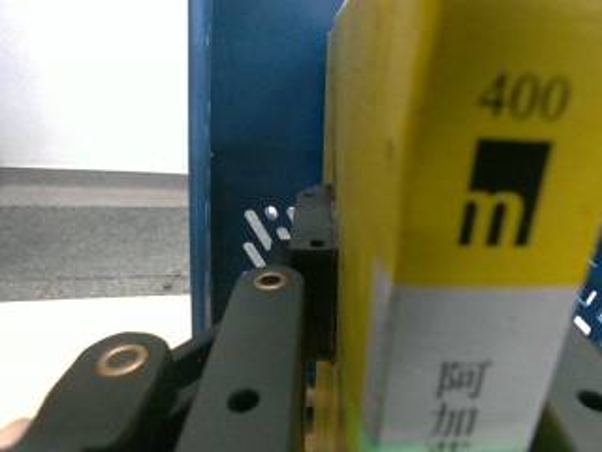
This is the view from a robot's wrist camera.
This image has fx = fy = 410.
Q1. How much distance separates the camera from point (554, 187)? Report lengths in cm.
A1. Looks like 3.8 cm.

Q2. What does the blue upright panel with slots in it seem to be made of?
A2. It seems to be made of painted metal.

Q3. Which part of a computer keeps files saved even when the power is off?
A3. The storage drive

Q4. Depth estimate for the gripped book at (467, 234), please. Report lengths in cm.
A4. Looks like 4.0 cm.

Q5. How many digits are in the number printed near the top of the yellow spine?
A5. Three digits

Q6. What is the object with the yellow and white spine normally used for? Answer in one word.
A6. Reading

